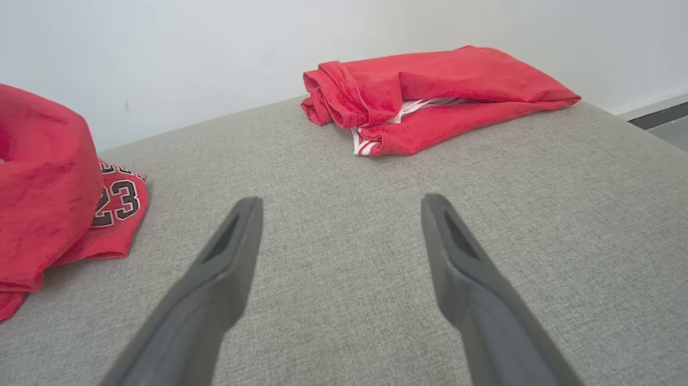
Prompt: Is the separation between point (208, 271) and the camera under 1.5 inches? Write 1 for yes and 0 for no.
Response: 0

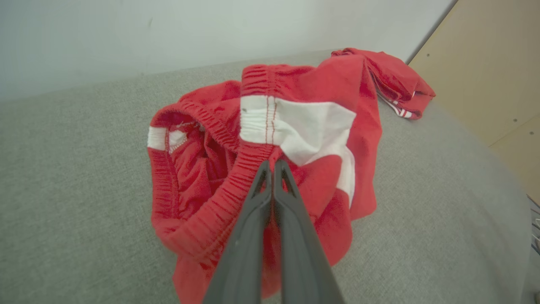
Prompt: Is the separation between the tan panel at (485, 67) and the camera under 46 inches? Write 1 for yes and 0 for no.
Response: 1

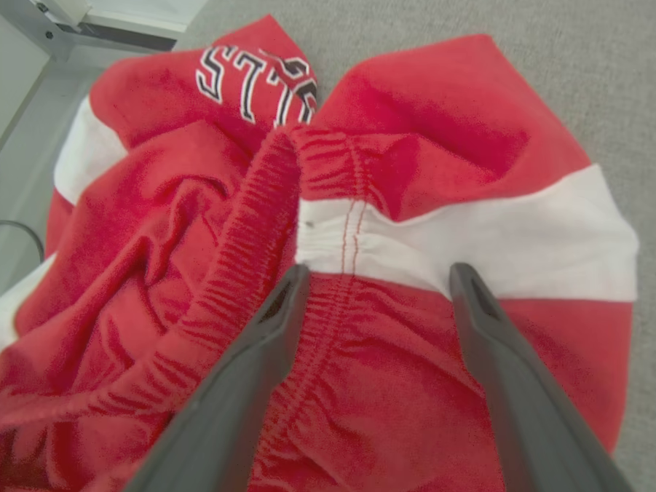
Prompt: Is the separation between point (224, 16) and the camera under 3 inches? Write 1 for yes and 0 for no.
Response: 0

